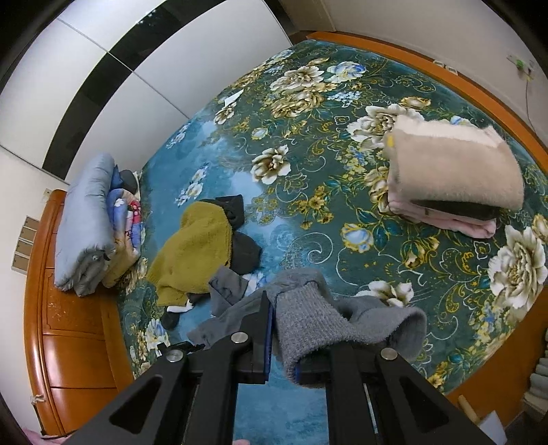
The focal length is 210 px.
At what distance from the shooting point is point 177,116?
1282 millimetres

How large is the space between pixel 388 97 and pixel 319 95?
0.279 metres

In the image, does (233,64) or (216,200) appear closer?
(216,200)

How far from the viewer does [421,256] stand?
0.393 m

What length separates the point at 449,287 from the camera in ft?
1.116

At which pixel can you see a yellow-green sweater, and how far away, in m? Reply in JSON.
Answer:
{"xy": [195, 246], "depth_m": 0.617}

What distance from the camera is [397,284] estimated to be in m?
0.406

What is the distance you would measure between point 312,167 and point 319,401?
0.646m

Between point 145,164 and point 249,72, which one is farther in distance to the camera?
point 145,164

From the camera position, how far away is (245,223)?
0.656 m

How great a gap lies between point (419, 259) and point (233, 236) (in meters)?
0.513

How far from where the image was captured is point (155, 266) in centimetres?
72.2

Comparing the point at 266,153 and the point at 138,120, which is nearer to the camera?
the point at 266,153

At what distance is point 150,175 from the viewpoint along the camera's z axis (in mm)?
1144

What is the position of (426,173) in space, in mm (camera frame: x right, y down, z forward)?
(269, -119, 297)

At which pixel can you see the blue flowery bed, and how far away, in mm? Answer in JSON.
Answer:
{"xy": [308, 171], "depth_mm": 603}

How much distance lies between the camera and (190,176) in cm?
89.5

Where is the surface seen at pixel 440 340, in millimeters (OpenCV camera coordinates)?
(358, 221, 316)

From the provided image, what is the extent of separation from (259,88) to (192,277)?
0.975m
